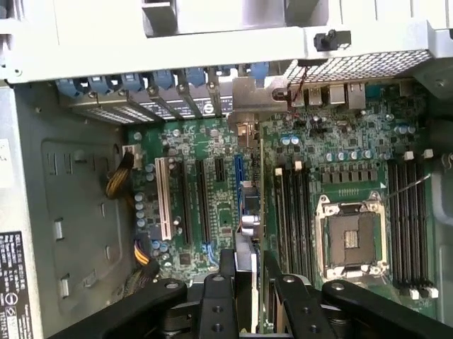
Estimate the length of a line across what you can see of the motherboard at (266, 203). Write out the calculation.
Actual size ≈ 31.8 cm
Edge pixels: (135, 207), (431, 200)
Apparent size = √((431 - 135)² + (207 - 200)²) = 296 px
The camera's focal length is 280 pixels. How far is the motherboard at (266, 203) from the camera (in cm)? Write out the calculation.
Depth = focal length × actual size / apparent size = 280 × 31.8 / 296 = 30.1 cm
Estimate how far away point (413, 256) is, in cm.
29.6
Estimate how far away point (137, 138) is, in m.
0.298
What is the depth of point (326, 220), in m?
0.299
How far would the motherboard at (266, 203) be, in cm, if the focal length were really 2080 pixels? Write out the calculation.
Depth = focal length × actual size / apparent size = 2080 × 31.8 / 296 = 223.5 cm
